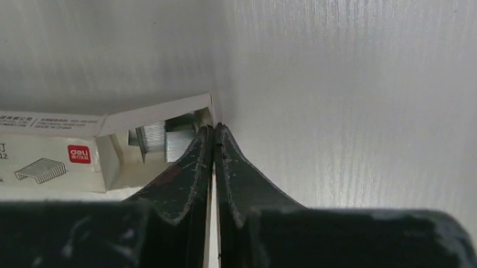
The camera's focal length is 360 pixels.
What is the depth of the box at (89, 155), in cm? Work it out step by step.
True size ≈ 3.2 cm
Edges: (87, 115), (92, 191)
Apparent size = √((92 - 87)² + (191 - 115)²) = 76 px
Depth = focal length · true size / apparent size = 360 · 3.2 / 76 = 15.2 cm
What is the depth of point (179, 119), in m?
0.148
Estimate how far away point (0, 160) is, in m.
0.144
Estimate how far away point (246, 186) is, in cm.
8.5
